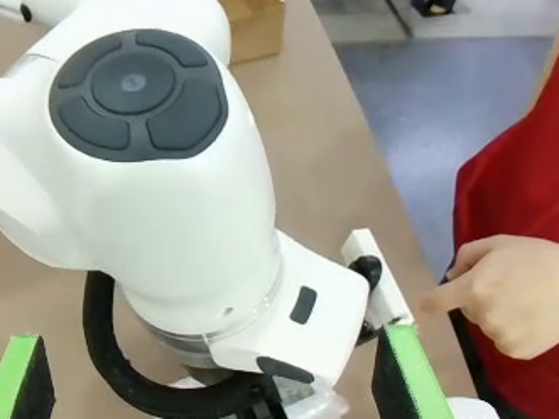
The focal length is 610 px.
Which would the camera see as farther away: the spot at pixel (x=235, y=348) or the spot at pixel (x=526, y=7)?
The spot at pixel (x=526, y=7)

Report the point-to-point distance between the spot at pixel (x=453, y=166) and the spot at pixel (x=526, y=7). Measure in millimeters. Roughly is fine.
1251 mm

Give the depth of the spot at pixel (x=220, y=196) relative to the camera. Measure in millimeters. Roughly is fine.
240 mm

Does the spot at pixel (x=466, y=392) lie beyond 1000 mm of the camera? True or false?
False

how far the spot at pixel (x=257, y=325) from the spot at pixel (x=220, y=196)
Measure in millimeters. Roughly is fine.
98 mm

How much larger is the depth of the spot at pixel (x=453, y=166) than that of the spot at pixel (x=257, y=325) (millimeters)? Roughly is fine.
1722 mm

